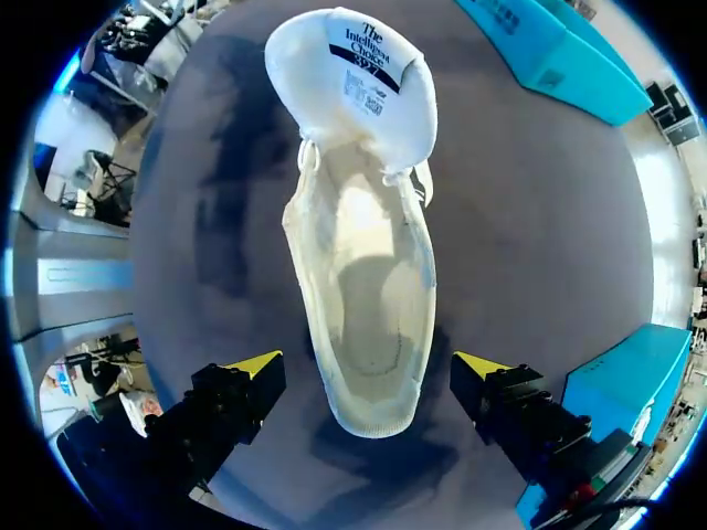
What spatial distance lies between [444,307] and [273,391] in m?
0.167

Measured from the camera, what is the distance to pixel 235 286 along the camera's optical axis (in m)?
0.218

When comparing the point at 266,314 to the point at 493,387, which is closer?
the point at 493,387

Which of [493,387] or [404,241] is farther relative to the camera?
[404,241]

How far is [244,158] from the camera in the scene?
21.7 cm

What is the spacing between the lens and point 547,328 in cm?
20.4

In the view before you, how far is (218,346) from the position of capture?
0.724ft

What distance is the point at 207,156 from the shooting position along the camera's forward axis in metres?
0.220

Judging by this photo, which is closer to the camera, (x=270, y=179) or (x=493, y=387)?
(x=493, y=387)

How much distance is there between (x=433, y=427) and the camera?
211mm

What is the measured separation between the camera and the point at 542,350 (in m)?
0.204

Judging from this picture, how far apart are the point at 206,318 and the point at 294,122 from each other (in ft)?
0.816

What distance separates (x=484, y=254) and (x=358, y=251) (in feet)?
0.401

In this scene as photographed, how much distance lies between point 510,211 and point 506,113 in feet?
0.454

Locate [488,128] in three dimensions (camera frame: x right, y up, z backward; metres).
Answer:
(0.139, 0.165, -0.205)

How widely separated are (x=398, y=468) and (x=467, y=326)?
0.672ft

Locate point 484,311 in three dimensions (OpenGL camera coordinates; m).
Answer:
(0.115, -0.040, -0.208)

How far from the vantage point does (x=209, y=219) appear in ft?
0.719

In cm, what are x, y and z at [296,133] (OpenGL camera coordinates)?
(-7.9, 15.2, -21.4)

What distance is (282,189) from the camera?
215mm

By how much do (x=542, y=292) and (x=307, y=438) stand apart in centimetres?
31.9
